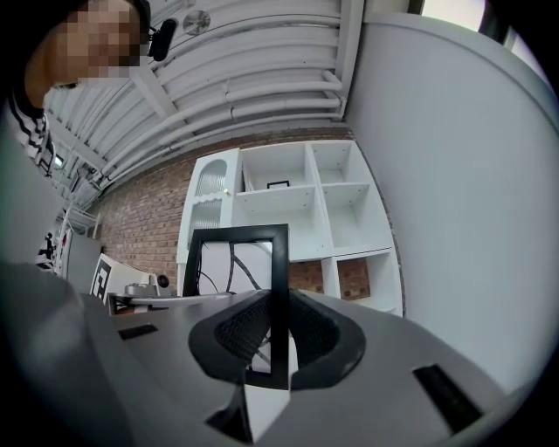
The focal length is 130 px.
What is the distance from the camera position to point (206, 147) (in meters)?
1.244

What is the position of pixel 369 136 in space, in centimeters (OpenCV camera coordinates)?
(74.7, -73.3, 85.5)

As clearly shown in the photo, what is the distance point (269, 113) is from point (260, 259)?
56.53 inches

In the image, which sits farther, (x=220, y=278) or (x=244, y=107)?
(x=244, y=107)

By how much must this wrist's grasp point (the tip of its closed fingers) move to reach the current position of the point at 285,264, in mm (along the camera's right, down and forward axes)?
(11, -19, 2)

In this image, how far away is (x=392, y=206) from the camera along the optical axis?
0.748m

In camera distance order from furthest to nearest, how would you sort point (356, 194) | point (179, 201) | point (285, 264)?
point (179, 201), point (356, 194), point (285, 264)

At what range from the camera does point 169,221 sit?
0.975 metres

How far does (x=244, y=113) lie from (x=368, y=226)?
130.7 centimetres

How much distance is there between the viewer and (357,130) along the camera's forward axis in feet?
3.293

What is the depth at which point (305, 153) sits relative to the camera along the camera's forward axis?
0.735 meters

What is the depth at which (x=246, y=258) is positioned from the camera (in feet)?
0.382

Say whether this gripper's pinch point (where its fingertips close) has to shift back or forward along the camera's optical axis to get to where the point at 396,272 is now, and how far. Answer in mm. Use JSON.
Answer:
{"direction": "forward", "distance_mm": 322}

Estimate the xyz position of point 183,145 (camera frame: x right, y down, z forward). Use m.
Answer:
(-1.092, -0.901, 1.171)

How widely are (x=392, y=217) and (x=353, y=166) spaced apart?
18.19 inches

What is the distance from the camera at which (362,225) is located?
2.226 feet

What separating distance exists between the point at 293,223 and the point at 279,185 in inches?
11.33

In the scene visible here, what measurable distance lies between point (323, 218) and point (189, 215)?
0.645 metres

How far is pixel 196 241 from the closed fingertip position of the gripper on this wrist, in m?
0.092

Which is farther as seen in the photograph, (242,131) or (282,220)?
(242,131)

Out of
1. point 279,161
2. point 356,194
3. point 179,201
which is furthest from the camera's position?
point 179,201

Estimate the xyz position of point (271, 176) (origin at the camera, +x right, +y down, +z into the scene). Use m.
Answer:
(-0.063, -0.337, 0.897)

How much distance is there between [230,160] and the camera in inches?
26.51

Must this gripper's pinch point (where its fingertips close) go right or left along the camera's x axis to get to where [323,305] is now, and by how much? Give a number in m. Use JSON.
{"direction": "right", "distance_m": 0.035}

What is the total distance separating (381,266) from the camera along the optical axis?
52.3 centimetres

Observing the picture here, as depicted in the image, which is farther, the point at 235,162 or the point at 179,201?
the point at 179,201
